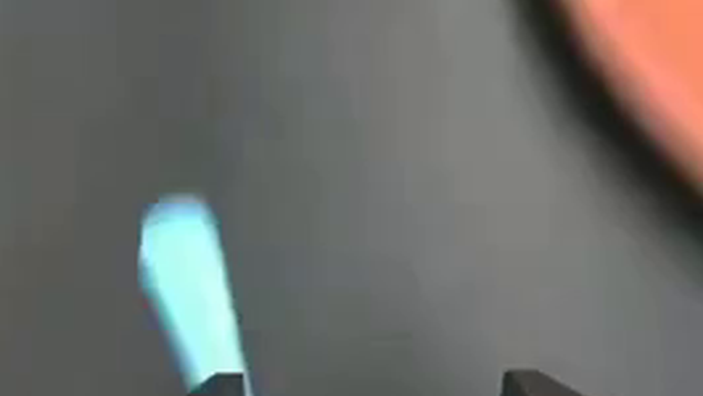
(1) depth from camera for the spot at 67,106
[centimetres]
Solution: About 24.6cm.
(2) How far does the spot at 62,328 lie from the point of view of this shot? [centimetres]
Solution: About 22.7cm.
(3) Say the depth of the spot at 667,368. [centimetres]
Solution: About 21.5cm.
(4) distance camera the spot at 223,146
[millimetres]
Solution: About 239mm.
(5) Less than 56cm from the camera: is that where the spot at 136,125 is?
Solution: Yes.
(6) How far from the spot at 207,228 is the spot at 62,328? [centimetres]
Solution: About 4.9cm.
